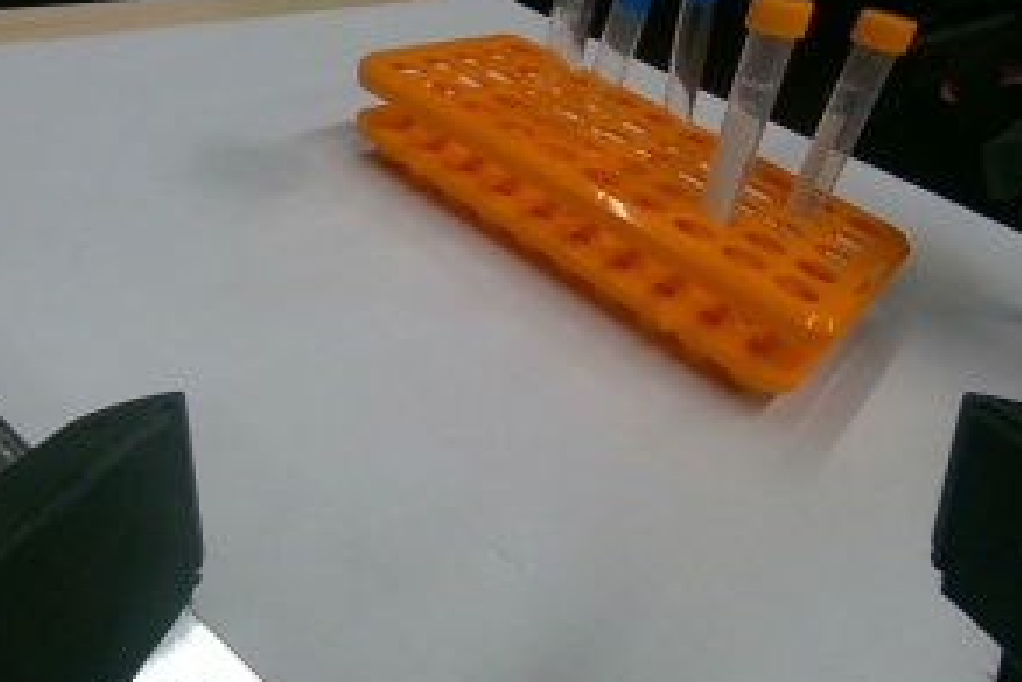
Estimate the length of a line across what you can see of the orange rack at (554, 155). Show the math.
Real size: about 23.7 cm
Edges: (363, 70), (853, 325)
Size in the image = sqrt((853 - 363)^2 + (325 - 70)^2) = 552 px
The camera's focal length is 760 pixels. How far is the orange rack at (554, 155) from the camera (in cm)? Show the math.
Distance from the camera = focal length * real size / size in the image = 760 * 23.7 / 552 = 32.6 cm
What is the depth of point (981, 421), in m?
0.078
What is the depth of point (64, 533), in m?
0.064
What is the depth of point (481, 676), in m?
0.187
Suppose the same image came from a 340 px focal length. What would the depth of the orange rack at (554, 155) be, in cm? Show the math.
Distance from the camera = focal length * real size / size in the image = 340 * 23.7 / 552 = 14.6 cm
